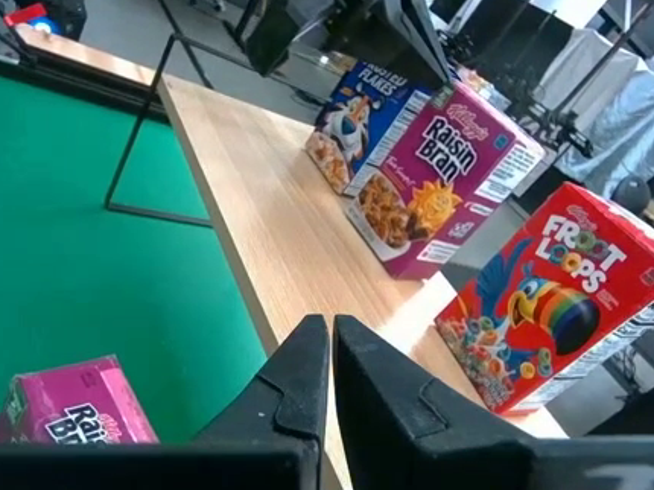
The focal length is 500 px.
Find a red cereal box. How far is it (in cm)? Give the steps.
Position in the image: (587, 277)
Edges: (478, 390), (644, 224)
Size in the image = √((644 − 478)² + (390 − 224)²) = 235 px
Physical size ≈ 12.3 cm
Depth = focal length × physical size ÷ size in the image = 500 × 12.3 ÷ 235 = 26.2 cm
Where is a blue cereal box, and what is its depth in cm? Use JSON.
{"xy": [371, 110], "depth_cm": 38.4}
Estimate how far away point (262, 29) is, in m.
0.260
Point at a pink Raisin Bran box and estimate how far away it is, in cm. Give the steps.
Position in the image: (70, 405)
Edges: (6, 400), (137, 400)
Size in the image = 137 − 6 = 131 px
Physical size ≈ 4.8 cm
Depth = focal length × physical size ÷ size in the image = 500 × 4.8 ÷ 131 = 18.3 cm
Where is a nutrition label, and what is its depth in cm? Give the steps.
Position in the image: (519, 162)
Edges: (487, 196), (529, 150)
Size in the image = √((529 − 487)² + (196 − 150)²) = 62 px
Physical size ≈ 3.6 cm
Depth = focal length × physical size ÷ size in the image = 500 × 3.6 ÷ 62 = 29.0 cm
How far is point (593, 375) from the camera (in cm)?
270.6
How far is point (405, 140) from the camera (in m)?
0.347
